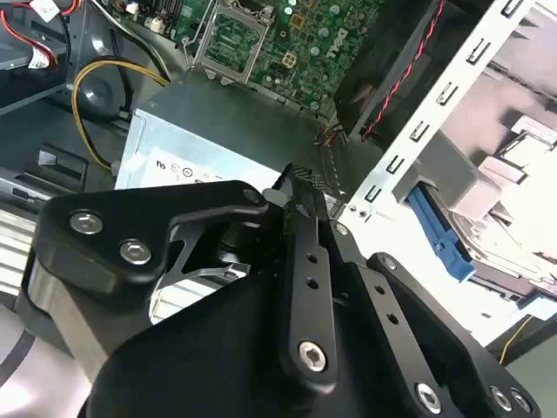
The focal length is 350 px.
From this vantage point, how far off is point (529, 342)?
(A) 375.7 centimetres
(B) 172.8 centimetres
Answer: B
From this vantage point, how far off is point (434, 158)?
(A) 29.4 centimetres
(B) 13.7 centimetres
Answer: A
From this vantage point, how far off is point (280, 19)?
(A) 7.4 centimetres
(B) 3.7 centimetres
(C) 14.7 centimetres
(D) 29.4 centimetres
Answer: D
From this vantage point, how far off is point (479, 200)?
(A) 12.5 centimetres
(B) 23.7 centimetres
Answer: B
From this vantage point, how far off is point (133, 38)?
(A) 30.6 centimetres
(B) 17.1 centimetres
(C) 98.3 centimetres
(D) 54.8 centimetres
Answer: A
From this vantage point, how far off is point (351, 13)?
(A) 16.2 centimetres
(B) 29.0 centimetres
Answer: B
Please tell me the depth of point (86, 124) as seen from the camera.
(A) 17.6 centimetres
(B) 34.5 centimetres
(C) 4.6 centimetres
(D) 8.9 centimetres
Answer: B
